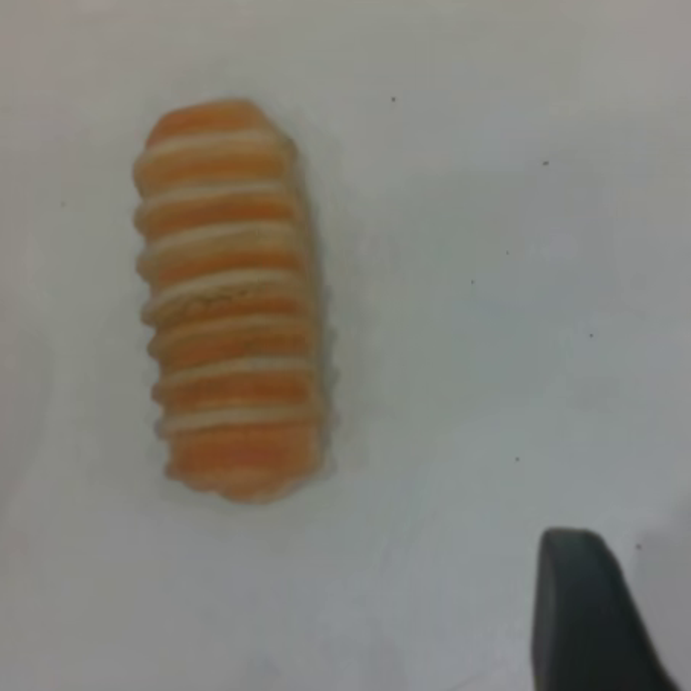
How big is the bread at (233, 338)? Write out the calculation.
True span: about 14.7 cm
Edge pixels: (207, 103), (251, 501)
Span in the image = sqrt((251 - 207)^2 + (501 - 103)^2) = 400 px
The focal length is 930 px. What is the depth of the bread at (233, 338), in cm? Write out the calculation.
Distance = focal length * true span / span in the image = 930 * 14.7 / 400 = 34.2 cm
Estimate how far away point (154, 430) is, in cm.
32.2
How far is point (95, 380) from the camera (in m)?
0.367
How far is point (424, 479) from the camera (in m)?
0.322
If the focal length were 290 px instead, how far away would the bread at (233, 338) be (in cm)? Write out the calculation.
Distance = focal length * true span / span in the image = 290 * 14.7 / 400 = 10.7 cm
